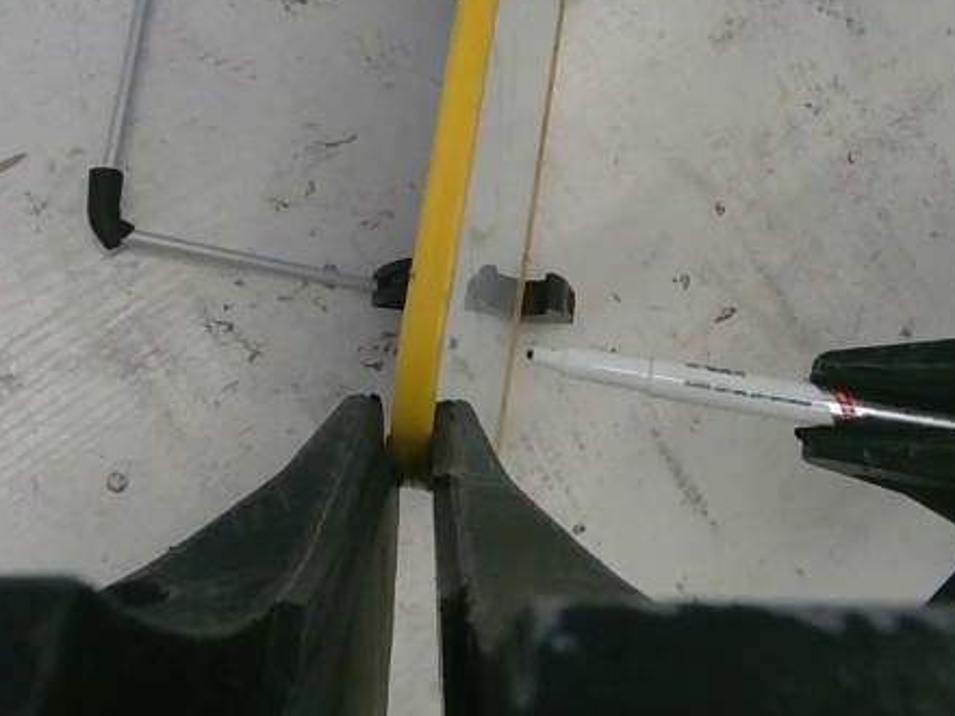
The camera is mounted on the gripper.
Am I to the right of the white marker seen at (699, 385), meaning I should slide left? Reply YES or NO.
NO
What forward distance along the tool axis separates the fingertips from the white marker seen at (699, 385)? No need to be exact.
2 in ahead.
